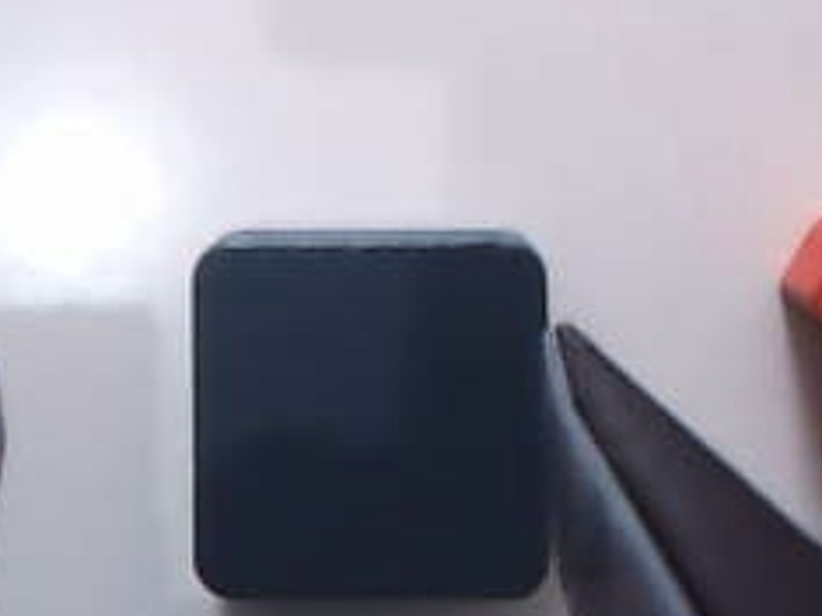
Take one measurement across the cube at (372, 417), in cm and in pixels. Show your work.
Actual size ≈ 3.4 cm
Opposite edges: (372, 232), (372, 600)
Size in pixels = 600 - 232 = 368 px
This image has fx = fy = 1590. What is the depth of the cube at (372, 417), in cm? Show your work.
Depth = focal length × actual size / size in pixels = 1590 × 3.4 / 368 = 14.7 cm
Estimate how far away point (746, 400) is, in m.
0.162
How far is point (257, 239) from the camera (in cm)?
15.4
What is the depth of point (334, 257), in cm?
14.9
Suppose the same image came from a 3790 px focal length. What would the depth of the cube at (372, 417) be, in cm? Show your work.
Depth = focal length × actual size / size in pixels = 3790 × 3.4 / 368 = 35.0 cm
